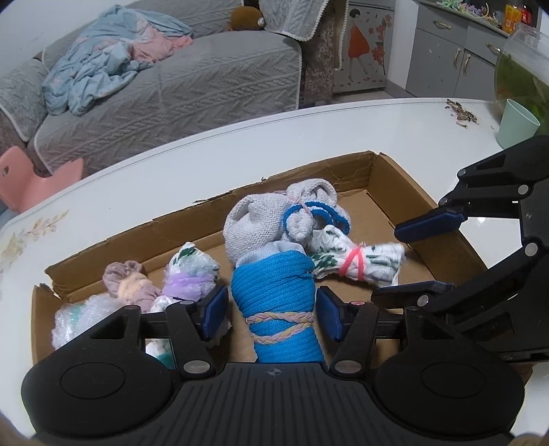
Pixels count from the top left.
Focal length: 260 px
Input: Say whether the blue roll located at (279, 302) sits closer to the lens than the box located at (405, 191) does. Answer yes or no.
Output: yes
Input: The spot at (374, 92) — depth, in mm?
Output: 1304 mm
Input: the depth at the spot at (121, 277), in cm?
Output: 16.1 cm
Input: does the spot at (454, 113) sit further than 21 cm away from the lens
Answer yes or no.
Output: yes
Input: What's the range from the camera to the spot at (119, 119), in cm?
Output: 76.0 cm
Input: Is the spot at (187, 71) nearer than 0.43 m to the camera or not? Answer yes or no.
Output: no
